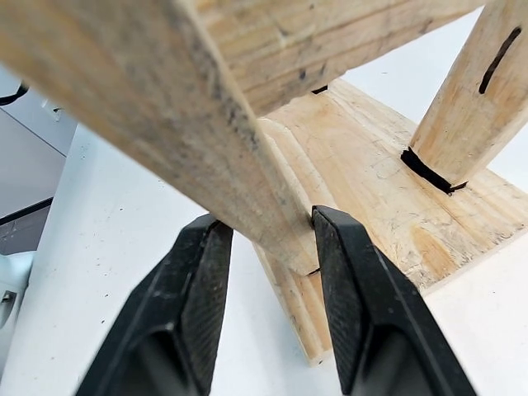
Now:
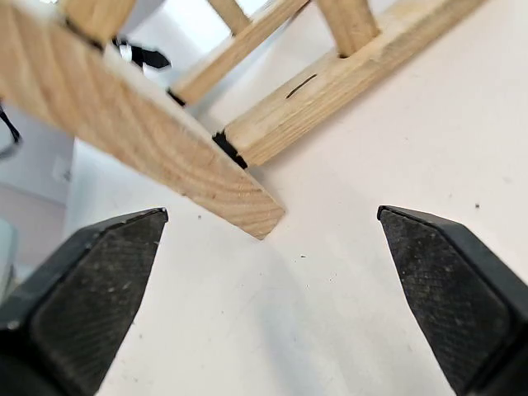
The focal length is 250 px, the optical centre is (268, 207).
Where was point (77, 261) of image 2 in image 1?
on the gripper
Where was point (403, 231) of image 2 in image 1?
on the gripper
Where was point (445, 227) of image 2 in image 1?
on the gripper
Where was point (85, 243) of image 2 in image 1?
on the gripper
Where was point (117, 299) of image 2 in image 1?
on the gripper
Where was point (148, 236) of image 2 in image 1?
on the gripper
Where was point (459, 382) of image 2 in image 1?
on the gripper
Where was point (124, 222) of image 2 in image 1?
on the gripper
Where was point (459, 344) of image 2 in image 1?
on the gripper
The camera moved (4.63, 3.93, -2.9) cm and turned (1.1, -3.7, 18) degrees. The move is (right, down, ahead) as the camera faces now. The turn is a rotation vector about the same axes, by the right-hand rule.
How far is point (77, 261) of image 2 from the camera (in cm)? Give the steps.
Same point in image 1: it moves with the camera, so can't triangulate
Depth: about 5.7 cm
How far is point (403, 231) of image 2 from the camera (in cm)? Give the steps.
Same point in image 1: it moves with the camera, so can't triangulate
Depth: about 8.5 cm
